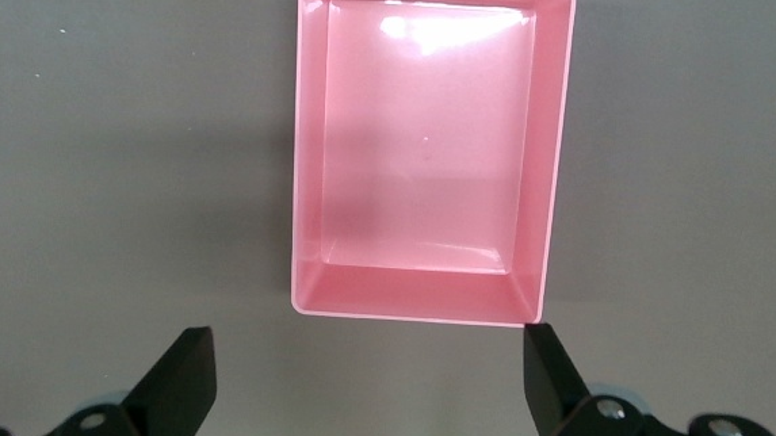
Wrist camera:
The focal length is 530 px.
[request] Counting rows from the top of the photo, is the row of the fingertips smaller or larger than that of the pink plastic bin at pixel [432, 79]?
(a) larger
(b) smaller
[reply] (a) larger
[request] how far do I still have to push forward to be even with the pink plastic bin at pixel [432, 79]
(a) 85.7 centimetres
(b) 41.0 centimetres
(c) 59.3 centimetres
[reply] (b) 41.0 centimetres
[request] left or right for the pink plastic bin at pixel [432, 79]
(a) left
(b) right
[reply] (b) right
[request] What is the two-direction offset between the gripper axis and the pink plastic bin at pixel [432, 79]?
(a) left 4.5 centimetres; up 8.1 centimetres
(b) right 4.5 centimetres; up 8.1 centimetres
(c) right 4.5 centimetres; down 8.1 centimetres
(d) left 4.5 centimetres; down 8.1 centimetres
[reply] (b) right 4.5 centimetres; up 8.1 centimetres
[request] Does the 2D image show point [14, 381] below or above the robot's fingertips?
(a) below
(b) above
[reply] (a) below
